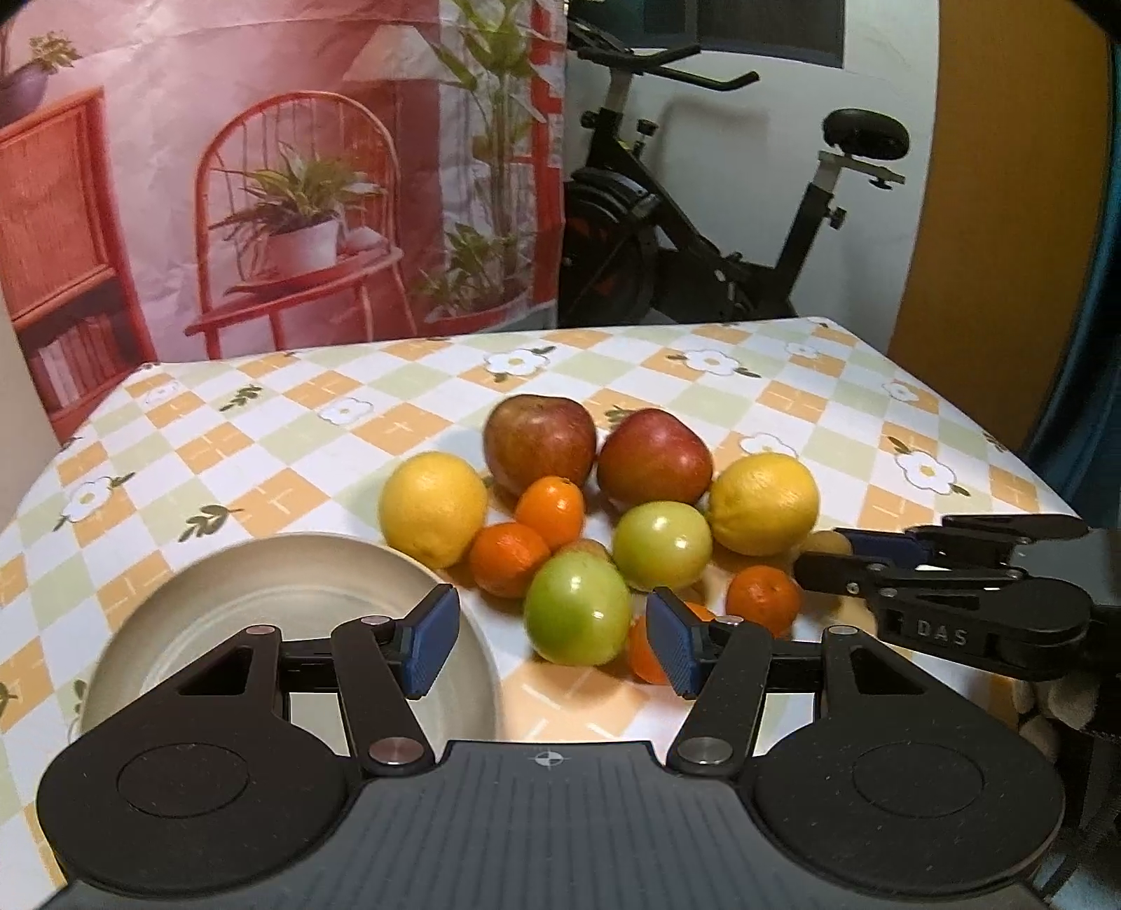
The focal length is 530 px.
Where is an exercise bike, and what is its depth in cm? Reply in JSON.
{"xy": [616, 276], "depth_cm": 135.7}
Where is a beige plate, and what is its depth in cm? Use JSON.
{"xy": [298, 582], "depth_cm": 23.9}
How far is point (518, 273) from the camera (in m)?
1.244
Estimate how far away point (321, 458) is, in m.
0.343
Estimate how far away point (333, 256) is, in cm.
84.2
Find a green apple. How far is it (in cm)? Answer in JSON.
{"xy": [578, 601], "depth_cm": 20.3}
